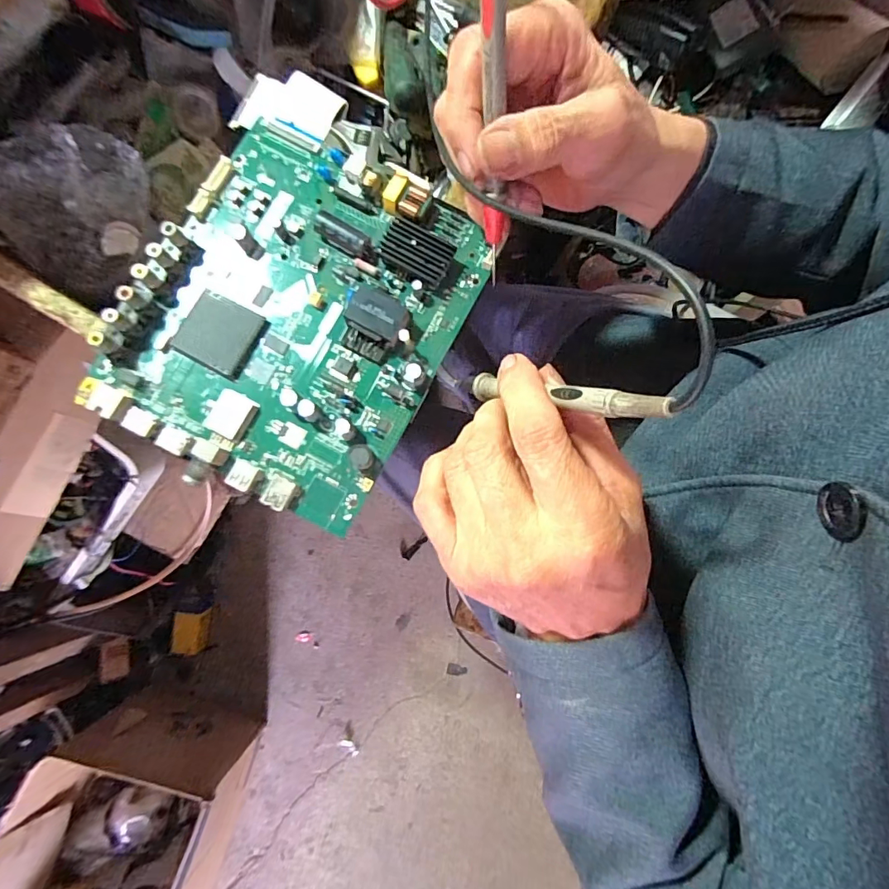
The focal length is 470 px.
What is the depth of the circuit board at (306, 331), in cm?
26.7
